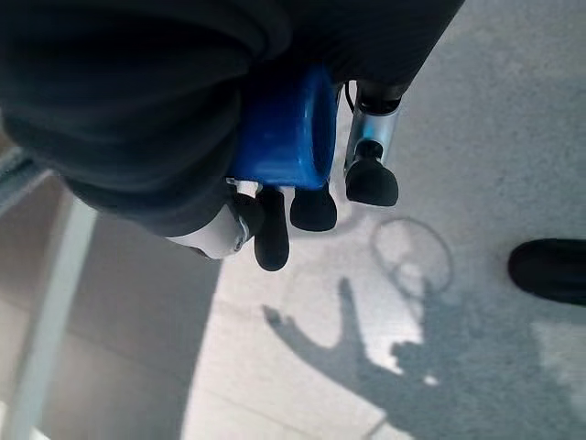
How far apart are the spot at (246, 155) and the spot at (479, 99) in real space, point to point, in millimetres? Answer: 452
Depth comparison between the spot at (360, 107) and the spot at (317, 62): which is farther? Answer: spot at (360, 107)
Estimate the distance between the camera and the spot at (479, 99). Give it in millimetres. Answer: 399
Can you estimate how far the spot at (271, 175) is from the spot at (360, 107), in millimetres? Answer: 70
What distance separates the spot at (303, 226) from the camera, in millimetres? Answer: 141
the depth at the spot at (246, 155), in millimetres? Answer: 86
